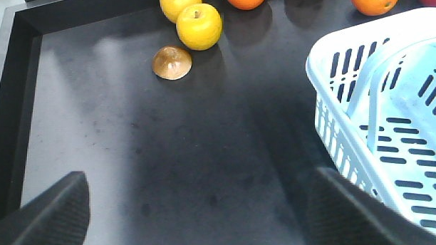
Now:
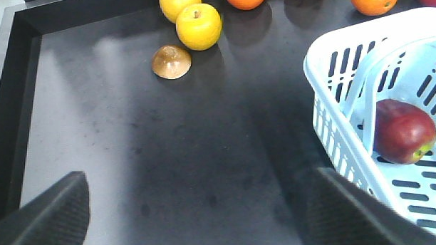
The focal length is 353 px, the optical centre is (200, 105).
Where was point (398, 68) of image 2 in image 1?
[399, 68]
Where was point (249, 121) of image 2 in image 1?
[250, 121]
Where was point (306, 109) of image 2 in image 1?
[308, 109]
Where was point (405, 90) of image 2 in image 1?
[407, 90]
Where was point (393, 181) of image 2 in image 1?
[396, 182]
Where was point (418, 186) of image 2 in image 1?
[421, 186]
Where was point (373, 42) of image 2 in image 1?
[375, 42]
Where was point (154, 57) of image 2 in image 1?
[155, 57]
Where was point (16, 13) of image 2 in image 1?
[16, 13]
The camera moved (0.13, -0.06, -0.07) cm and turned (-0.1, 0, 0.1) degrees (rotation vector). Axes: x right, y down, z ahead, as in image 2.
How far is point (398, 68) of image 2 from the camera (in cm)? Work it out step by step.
In image 1: (399, 68)
Lens distortion: small
Without the rotation = (399, 68) rotated by (0.1, 0, -0.1) degrees = (399, 67)
Disparity in x = 399 - 398 = 1 px, too small to triangulate
Depth ≈ 48.4 cm
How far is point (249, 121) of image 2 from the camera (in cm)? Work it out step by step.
In image 1: (250, 121)
Lens distortion: small
Without the rotation = (250, 121) rotated by (0.1, 0, -0.1) degrees = (250, 120)
Disparity in x = 250 - 249 = 1 px, too small to triangulate
Depth ≈ 54.3 cm
